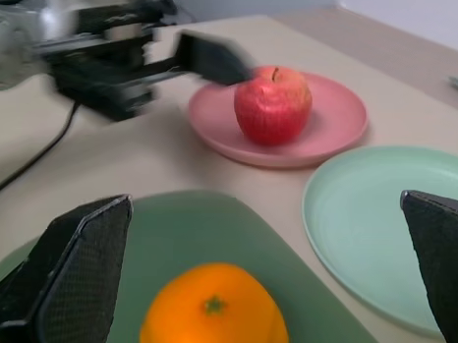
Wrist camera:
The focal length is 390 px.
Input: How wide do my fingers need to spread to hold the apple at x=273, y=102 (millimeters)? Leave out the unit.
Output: 78
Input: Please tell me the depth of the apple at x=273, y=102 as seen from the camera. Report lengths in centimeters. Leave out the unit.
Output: 37.7
